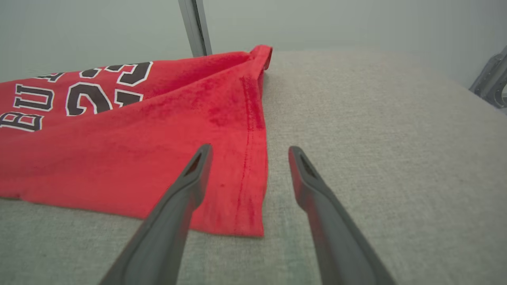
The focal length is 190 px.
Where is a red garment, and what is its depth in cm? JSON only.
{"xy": [130, 158], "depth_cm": 15.6}
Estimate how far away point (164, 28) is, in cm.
55.7
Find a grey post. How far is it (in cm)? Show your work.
Location: (194, 27)
Edges: (185, 29), (207, 25)
Size in the image = sqrt((207 - 185)^2 + (29 - 25)^2) = 22 px
Real size ≈ 6.5 cm
Distance from the camera = focal length * real size / size in the image = 190 * 6.5 / 22 = 56.1 cm
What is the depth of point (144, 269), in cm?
5.0
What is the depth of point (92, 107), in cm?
19.7
